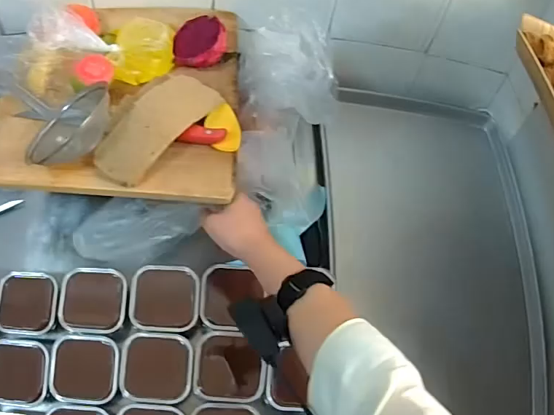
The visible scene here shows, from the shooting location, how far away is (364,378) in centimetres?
34.1

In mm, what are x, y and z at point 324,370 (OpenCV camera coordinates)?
(46, 138, 371)

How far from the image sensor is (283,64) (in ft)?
1.800

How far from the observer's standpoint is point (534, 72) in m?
0.478

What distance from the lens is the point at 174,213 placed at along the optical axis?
1.851 ft

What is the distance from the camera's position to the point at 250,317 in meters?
0.428

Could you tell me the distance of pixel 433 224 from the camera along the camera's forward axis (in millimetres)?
848

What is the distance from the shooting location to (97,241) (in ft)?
1.757

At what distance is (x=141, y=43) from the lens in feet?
1.858

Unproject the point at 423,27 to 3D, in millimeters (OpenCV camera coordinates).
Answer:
(283, -319, 741)

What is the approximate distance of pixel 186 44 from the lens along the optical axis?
0.586m
